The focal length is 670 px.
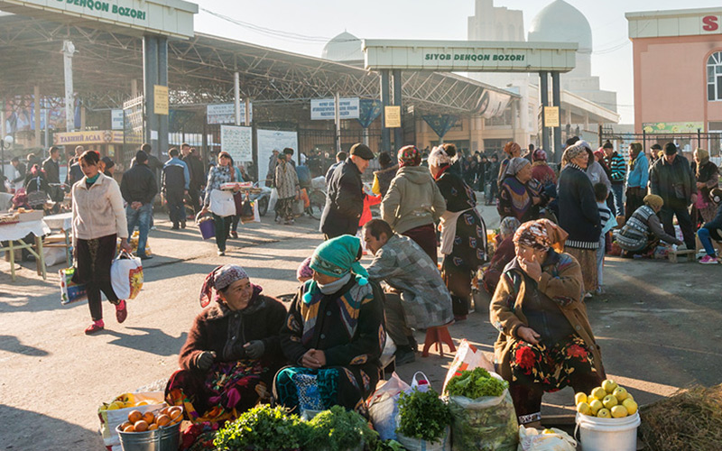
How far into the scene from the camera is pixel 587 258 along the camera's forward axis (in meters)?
7.10

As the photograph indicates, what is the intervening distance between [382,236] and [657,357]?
251 centimetres

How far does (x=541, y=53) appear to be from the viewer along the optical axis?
22656mm

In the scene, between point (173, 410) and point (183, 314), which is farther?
point (183, 314)

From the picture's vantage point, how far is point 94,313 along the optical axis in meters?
6.82

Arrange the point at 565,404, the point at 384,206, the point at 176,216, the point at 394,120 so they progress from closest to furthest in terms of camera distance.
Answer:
the point at 565,404 < the point at 384,206 < the point at 176,216 < the point at 394,120

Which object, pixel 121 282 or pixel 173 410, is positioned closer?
pixel 173 410

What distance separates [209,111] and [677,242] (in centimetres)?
2018

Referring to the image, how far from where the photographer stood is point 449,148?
8477 millimetres

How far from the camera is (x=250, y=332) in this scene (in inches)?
166

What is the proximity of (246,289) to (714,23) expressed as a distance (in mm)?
30991

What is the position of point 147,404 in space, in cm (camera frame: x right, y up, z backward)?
(-124, -104, -388)

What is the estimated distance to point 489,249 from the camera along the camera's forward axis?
28.9 ft

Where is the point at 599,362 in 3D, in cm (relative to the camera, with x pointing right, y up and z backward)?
(146, -84, -408)

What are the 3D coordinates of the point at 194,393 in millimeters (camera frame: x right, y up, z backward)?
(-1015, -1026, -4066)

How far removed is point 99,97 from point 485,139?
87.9 ft

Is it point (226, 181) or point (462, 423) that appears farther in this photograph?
point (226, 181)

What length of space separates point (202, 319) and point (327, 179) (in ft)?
35.0

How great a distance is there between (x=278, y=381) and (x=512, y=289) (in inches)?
60.6

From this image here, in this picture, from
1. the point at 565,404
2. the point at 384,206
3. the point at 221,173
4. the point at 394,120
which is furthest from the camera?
the point at 394,120

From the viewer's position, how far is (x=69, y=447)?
4.05 m

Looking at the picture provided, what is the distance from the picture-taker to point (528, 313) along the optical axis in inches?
163

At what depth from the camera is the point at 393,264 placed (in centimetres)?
545
